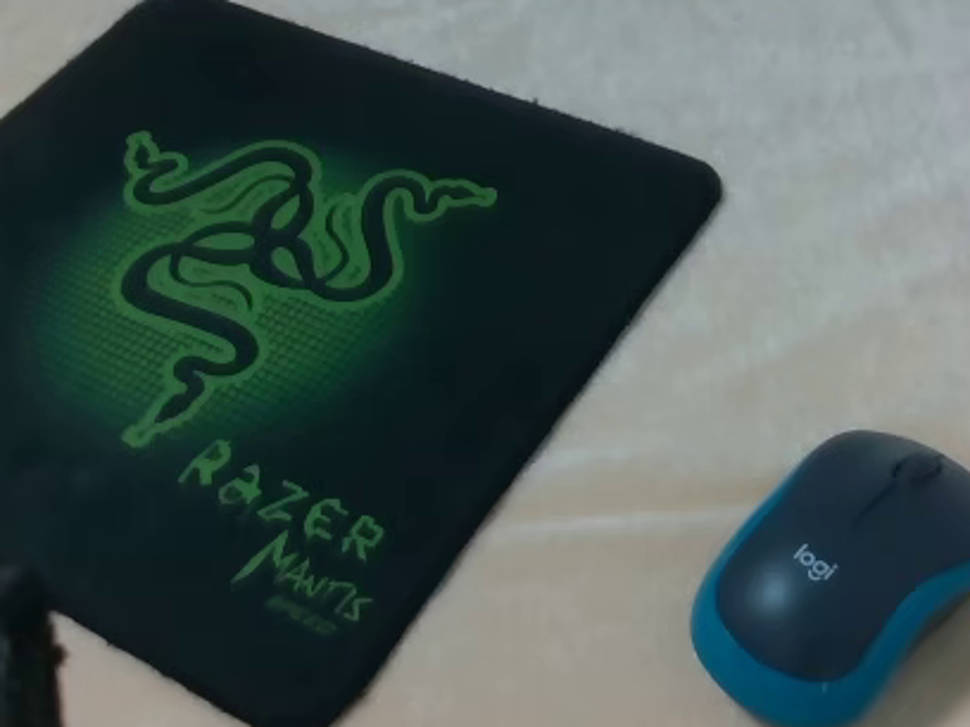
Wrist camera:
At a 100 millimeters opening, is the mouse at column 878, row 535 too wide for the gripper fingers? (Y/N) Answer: N.
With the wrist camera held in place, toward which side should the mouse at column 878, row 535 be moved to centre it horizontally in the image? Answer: Left.
